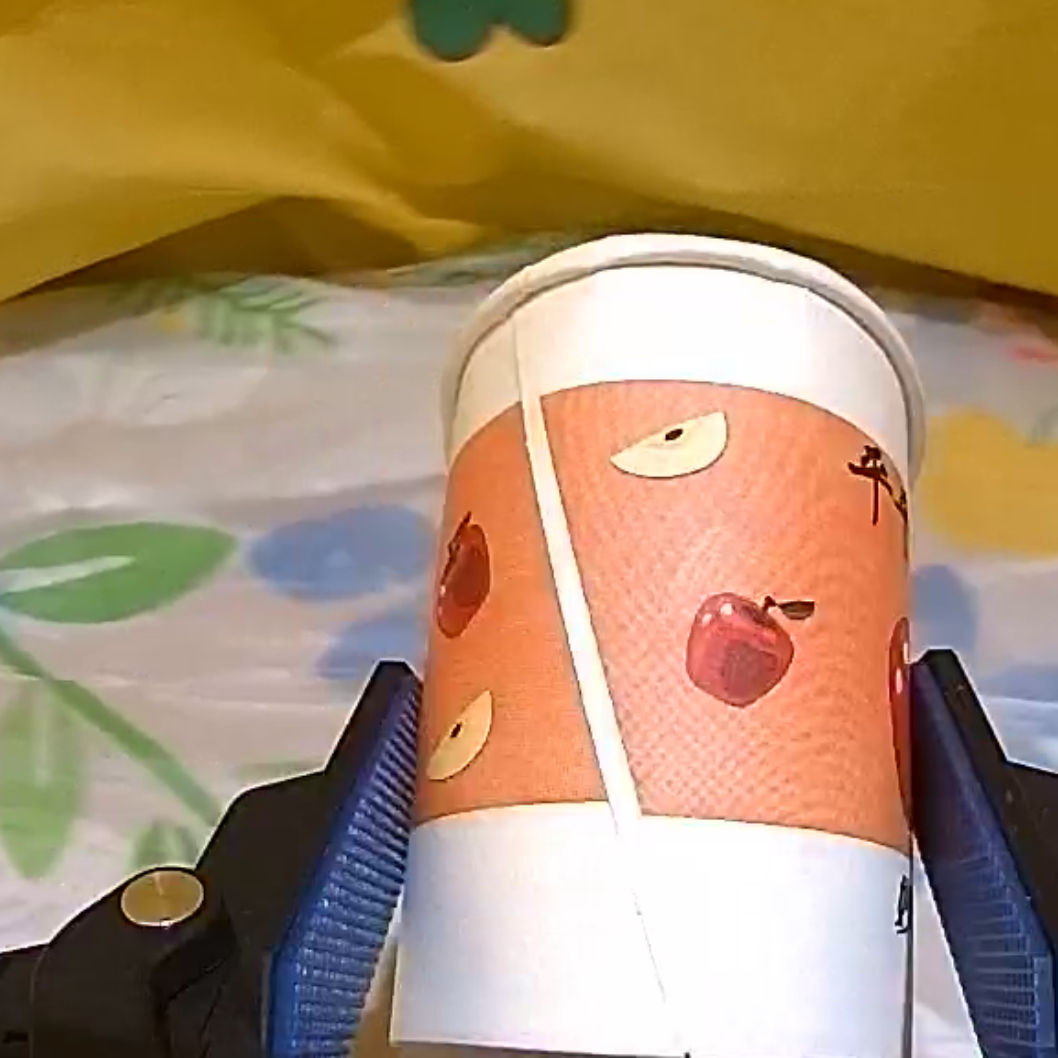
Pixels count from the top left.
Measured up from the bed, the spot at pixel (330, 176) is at 0.9 inches.
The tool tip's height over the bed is 3.5 inches.
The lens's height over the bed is 7.7 inches.
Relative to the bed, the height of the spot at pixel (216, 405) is 0.0 inches.
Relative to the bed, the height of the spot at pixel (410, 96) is 1.7 inches.
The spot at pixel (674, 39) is 3.1 inches above the bed.
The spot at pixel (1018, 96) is 3.6 inches above the bed.
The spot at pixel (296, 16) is 2.6 inches above the bed.
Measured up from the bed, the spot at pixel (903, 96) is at 3.2 inches.
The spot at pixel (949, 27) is 4.2 inches above the bed.
